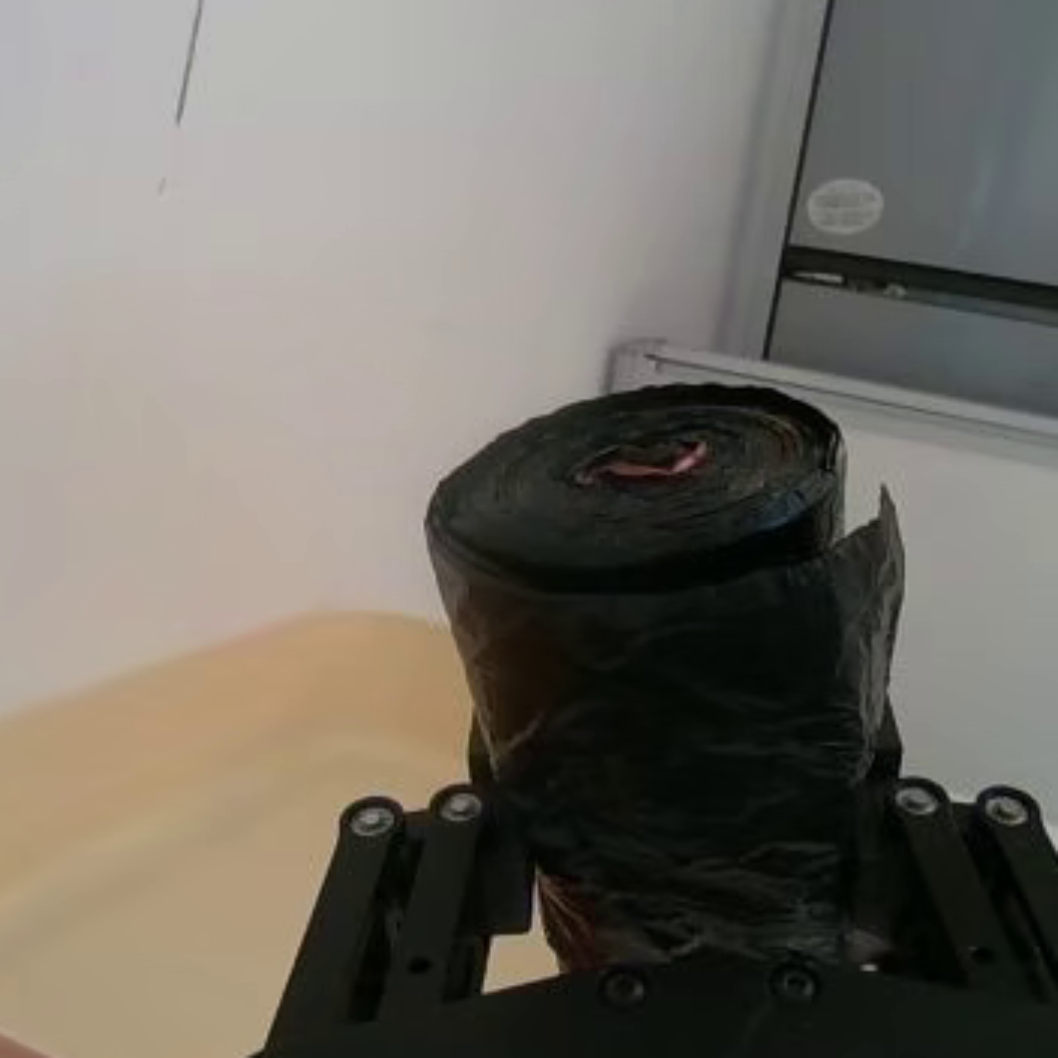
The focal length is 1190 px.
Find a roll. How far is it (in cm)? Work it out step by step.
Position in the image: (659, 671)
Edge pixels: (468, 680), (888, 670)
Apparent size = sqrt((888 - 468)^2 + (680 - 670)^2) = 420 px
Real size: about 5.5 cm
Distance from the camera = focal length * real size / apparent size = 1190 * 5.5 / 420 = 15.6 cm
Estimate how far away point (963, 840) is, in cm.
15.8
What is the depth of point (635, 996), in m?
0.125
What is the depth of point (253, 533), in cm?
55.6
